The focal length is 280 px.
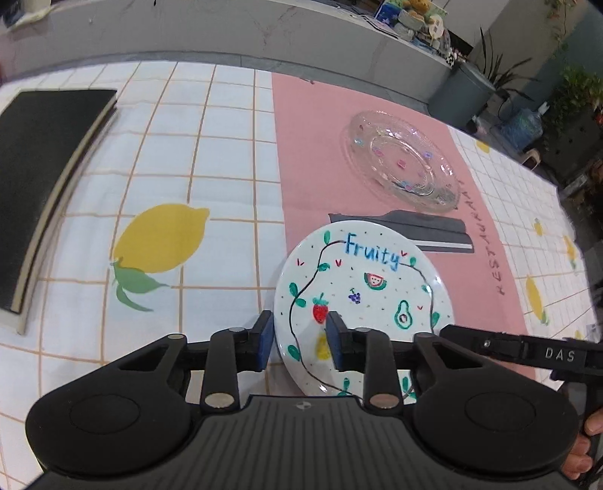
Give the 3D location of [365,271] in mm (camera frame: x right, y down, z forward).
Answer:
(45, 14, 197)

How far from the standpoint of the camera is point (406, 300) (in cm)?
19.6

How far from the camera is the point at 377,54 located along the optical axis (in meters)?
1.092

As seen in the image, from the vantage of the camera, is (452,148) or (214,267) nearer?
(214,267)

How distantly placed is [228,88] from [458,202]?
291 mm

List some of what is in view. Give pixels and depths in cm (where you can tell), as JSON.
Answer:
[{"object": "round bin", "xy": [459, 94], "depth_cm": 114.4}, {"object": "black board", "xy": [41, 181]}, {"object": "clear glass plate", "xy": [403, 166]}, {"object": "grey counter", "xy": [225, 34], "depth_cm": 89.7}, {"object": "white plate", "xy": [361, 286], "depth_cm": 19.1}]

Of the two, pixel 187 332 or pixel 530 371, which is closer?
pixel 187 332

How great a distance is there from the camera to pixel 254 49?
999 millimetres

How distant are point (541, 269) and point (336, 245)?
0.377m

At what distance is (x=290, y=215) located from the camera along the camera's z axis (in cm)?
20.7

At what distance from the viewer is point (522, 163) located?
4.656 ft

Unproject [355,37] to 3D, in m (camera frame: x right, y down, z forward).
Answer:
(0.243, -0.983, 1.002)

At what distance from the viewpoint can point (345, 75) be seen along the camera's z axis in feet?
3.929

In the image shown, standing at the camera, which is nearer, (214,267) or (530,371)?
(214,267)

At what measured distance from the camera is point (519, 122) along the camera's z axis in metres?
1.657

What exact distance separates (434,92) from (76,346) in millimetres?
1774

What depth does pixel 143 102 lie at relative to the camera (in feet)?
0.698

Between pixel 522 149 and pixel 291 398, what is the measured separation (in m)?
2.720
